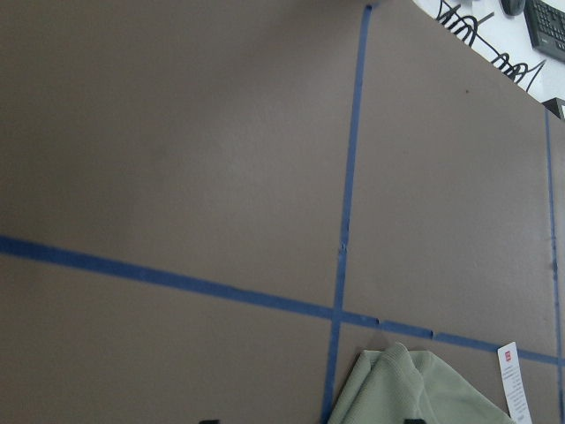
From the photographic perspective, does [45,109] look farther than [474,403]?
No

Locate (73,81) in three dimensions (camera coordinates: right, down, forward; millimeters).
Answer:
(-130, -82, 254)

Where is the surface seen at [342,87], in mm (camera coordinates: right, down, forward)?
(57, -120, 390)

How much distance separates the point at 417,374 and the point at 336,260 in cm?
14.3

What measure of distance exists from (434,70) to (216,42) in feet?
0.943

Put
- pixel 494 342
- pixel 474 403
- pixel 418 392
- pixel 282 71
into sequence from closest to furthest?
1. pixel 282 71
2. pixel 418 392
3. pixel 474 403
4. pixel 494 342

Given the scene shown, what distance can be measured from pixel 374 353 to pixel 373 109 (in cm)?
23.3

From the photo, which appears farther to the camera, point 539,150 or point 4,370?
point 539,150

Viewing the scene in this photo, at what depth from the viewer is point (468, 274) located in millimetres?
455

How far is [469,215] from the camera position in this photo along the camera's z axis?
478 mm

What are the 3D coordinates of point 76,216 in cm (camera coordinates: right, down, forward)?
(-12.2, 0.1, 24.3)

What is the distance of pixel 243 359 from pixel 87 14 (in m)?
0.253

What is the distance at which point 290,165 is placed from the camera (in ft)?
1.114

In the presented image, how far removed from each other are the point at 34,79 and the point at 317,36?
9.55 inches

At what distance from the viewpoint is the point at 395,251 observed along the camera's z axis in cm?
39.6

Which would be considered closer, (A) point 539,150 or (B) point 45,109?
(B) point 45,109

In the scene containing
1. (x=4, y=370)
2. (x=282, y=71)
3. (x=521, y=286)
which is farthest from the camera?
(x=521, y=286)

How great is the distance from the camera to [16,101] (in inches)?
9.24

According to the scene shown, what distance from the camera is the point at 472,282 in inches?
18.00

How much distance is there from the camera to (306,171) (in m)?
0.349

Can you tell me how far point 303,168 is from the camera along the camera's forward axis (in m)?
0.347

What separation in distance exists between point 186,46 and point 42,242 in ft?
0.555

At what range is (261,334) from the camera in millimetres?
301
